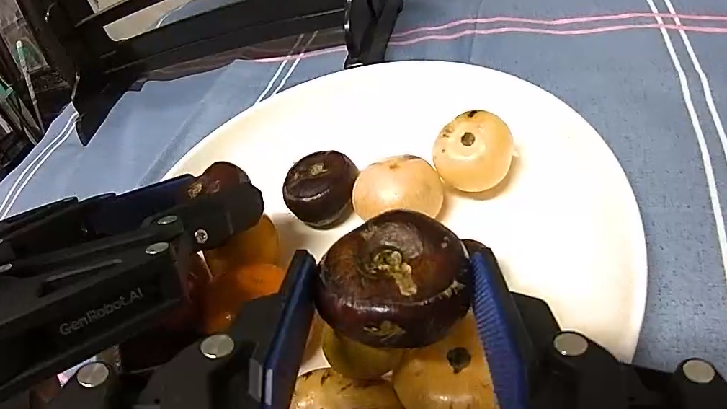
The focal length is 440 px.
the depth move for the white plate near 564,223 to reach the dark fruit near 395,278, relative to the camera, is closer
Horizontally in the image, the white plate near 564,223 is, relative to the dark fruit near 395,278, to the right.
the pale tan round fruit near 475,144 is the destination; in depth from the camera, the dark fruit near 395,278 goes farther
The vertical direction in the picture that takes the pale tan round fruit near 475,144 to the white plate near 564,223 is down.
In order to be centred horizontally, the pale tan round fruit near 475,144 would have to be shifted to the left.
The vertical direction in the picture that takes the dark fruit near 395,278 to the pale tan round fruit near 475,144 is up.
